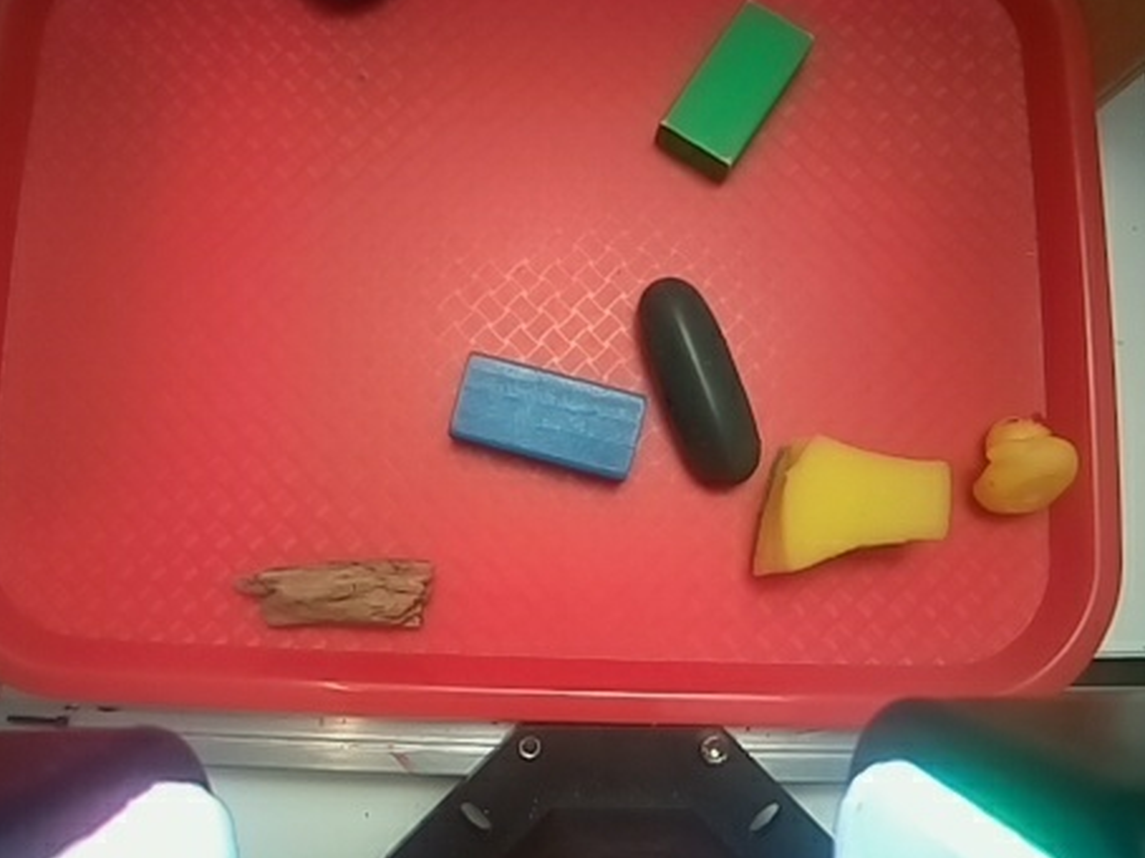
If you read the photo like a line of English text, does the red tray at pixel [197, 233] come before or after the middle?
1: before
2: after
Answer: 1: before
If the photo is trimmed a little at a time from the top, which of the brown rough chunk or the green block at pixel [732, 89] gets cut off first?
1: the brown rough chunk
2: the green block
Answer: 2: the green block
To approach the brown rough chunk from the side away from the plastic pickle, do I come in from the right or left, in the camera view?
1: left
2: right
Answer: 1: left
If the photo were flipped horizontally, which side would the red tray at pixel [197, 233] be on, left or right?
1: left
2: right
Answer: 2: right
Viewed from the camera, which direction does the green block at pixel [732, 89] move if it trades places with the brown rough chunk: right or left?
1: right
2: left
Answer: 2: left
